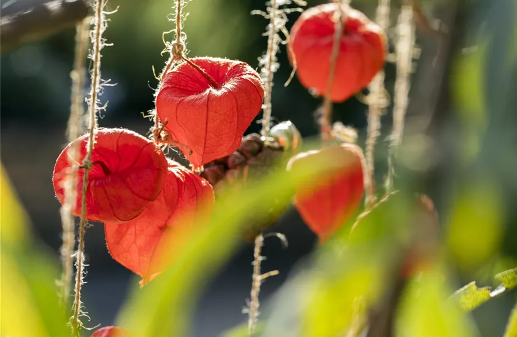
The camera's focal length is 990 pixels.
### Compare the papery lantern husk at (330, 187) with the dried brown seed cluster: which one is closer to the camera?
the dried brown seed cluster

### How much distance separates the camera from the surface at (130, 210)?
0.372 metres

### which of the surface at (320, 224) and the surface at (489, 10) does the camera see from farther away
the surface at (320, 224)

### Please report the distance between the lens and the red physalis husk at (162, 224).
0.395 metres

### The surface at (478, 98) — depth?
0.369 metres

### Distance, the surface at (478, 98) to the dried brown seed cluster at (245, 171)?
0.112 metres

